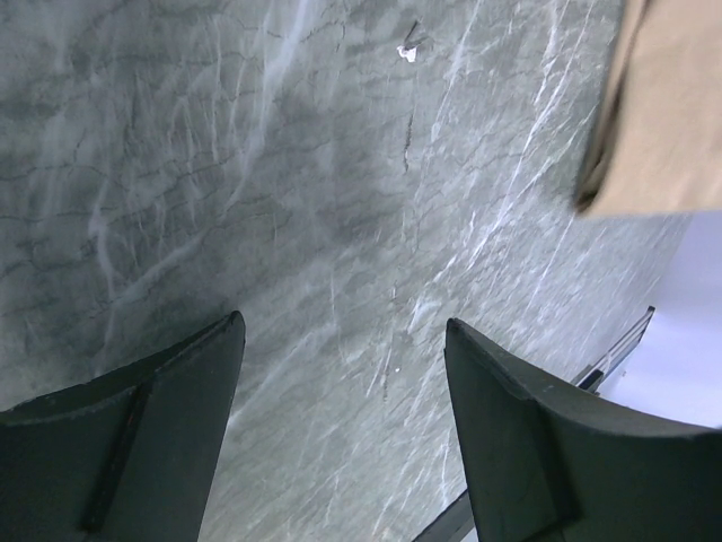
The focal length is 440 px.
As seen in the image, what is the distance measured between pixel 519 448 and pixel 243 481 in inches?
6.06

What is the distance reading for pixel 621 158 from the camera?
27.9 centimetres

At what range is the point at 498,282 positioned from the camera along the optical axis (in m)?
0.278

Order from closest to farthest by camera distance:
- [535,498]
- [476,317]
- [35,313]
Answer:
1. [535,498]
2. [35,313]
3. [476,317]

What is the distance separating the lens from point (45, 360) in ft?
0.378

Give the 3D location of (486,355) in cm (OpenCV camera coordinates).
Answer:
(3.1, 2.0, 10.7)

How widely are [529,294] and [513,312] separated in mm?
19

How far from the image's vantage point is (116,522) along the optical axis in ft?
0.251

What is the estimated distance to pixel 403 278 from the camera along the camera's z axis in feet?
0.679

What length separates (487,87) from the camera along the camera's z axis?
0.607ft

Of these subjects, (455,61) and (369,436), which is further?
(369,436)

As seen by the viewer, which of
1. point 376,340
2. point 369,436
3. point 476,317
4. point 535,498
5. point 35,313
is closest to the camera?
point 535,498

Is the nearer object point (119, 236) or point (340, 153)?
point (119, 236)

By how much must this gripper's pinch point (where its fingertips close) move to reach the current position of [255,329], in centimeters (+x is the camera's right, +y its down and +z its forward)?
(-3.2, 0.2, 1.0)

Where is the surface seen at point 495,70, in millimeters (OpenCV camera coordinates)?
(57, -85, 183)

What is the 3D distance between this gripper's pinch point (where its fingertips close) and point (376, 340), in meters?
0.069

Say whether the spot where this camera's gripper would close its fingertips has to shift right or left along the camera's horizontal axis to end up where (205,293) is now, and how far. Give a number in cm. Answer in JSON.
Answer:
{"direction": "left", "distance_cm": 4.2}

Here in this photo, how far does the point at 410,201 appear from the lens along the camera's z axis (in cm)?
18.5

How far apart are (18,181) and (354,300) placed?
124 mm

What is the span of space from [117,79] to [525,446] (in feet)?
0.372

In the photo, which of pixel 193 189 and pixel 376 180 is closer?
pixel 193 189

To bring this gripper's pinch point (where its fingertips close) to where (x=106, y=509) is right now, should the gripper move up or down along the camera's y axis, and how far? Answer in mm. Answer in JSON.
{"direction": "down", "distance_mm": 22}

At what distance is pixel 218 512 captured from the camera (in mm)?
194

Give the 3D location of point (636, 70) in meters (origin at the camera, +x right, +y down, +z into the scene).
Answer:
(0.166, -0.122, 0.262)

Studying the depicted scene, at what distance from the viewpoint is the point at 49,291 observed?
4.26 inches

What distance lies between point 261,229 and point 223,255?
14 mm

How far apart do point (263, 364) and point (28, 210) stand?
9.5 cm
